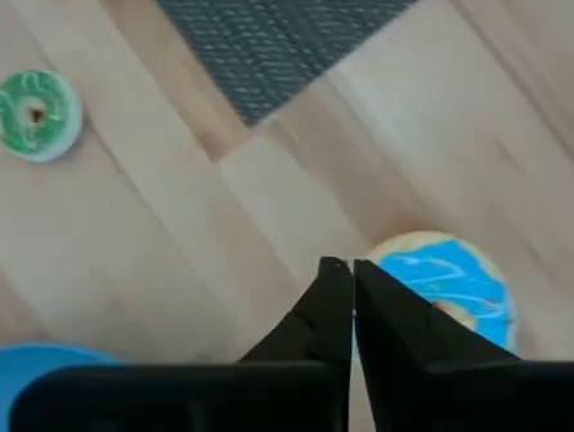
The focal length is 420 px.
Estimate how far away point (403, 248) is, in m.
0.197
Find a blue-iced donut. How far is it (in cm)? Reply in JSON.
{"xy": [452, 288], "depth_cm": 19.2}
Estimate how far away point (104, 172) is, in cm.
23.9
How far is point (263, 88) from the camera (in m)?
0.231
